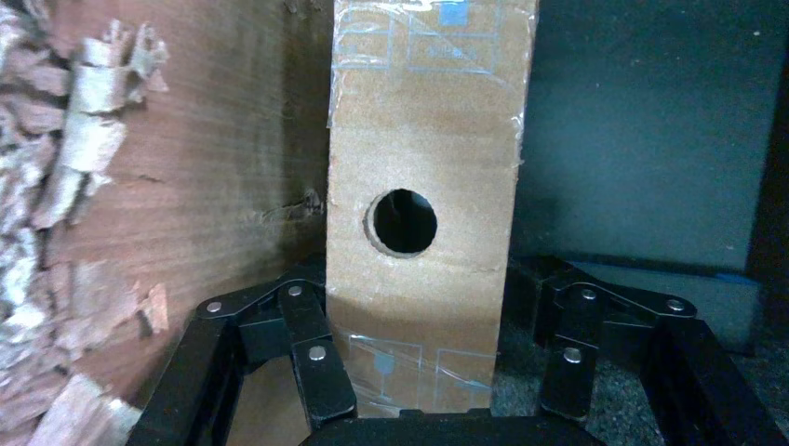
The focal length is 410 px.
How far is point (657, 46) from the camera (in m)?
0.203
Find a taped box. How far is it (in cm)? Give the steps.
Location: (431, 62)
Endpoints: (328, 201), (512, 211)
Size in pixels = sqrt((512 - 328)^2 + (211 - 201)^2) = 184 px
Actual size: about 5.1 cm
Distance from the camera = focal length * actual size / size in pixels = 410 * 5.1 / 184 = 11.4 cm
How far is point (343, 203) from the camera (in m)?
0.115
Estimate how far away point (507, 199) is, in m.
0.108
